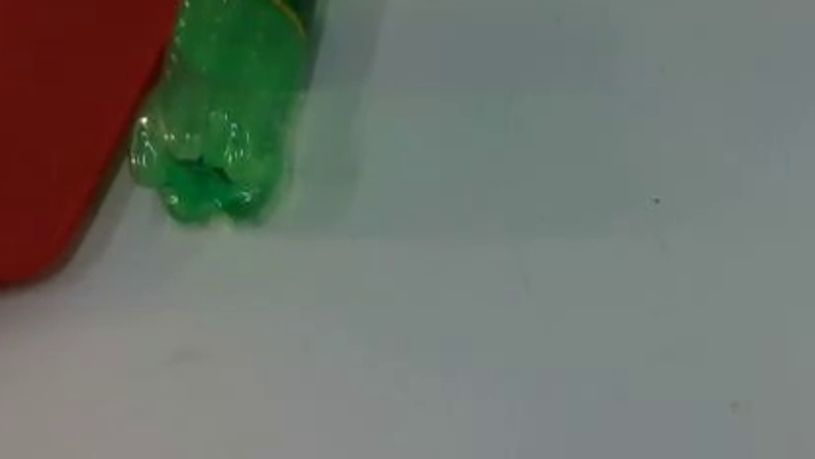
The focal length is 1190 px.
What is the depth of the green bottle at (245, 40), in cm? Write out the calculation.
Real size: about 6.2 cm
Edges: (175, 24), (309, 55)
Size in pixels = sqrt((309 - 175)^2 + (55 - 24)^2) = 138 px
Distance from the camera = focal length * real size / size in pixels = 1190 * 6.2 / 138 = 53.5 cm
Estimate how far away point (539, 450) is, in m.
0.453
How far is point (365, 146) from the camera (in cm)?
56.5
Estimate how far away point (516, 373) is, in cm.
47.6
